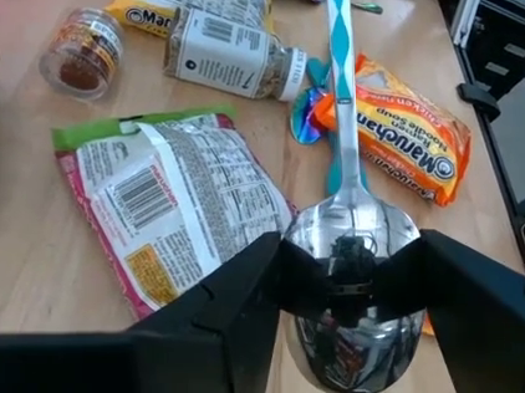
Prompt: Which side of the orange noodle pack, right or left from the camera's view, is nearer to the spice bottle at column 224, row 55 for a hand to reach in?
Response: left

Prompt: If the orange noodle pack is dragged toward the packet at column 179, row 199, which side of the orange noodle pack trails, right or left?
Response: right

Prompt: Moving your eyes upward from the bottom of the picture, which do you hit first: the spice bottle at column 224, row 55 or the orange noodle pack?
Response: the orange noodle pack

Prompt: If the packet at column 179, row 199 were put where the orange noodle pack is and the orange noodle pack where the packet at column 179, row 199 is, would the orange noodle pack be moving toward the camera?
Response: yes

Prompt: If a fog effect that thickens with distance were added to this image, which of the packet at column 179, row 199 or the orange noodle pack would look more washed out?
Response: the orange noodle pack

